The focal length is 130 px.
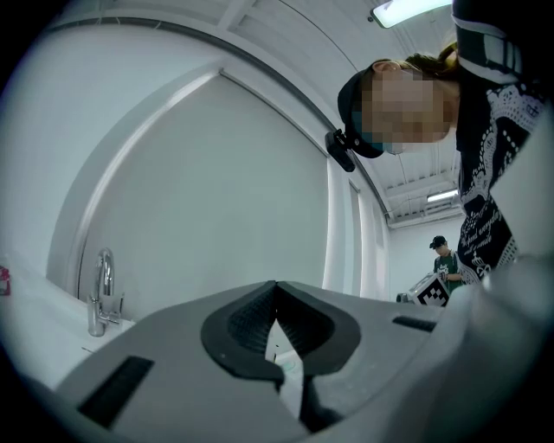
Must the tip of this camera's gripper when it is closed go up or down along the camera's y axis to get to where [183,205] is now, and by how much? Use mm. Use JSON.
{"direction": "up", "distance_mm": 124}

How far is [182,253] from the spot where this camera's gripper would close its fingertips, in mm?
586

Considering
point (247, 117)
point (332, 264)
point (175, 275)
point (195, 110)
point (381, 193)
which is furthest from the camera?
point (381, 193)

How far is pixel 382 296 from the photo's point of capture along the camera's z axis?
1886 mm

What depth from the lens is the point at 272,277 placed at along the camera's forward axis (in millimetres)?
773

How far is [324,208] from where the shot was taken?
1.292 metres

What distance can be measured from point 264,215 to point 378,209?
117.34 inches

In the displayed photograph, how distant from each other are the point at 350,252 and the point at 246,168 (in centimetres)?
114.9

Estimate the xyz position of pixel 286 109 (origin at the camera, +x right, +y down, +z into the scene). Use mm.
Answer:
(104, -1194, 1148)

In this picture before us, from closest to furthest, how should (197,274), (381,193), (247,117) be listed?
(197,274)
(247,117)
(381,193)

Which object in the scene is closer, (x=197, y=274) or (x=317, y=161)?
(x=197, y=274)

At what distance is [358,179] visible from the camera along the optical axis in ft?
6.368

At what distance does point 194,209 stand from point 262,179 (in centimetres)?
47.5

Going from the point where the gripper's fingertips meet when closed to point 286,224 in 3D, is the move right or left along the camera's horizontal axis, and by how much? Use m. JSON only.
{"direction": "right", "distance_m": 0.054}

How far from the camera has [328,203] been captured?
4.493 ft

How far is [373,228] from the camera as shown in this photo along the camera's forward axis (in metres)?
1.838

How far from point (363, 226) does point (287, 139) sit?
1.790 meters

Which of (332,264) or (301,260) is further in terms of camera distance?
(332,264)

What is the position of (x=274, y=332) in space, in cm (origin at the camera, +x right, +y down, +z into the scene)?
(-1.6, 75.4, 71.8)

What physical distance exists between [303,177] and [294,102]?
33.86 inches

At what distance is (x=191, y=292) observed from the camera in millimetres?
486

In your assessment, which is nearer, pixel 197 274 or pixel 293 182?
pixel 197 274

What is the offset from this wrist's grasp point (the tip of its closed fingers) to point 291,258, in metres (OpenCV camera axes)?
(0.090, 0.212, 0.784)

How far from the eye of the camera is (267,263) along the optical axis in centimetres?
76.8

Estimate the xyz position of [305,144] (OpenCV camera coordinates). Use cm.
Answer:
(31.9, -84.4, 131.7)

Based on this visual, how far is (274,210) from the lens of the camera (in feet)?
2.866

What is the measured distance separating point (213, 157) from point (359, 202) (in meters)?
2.363
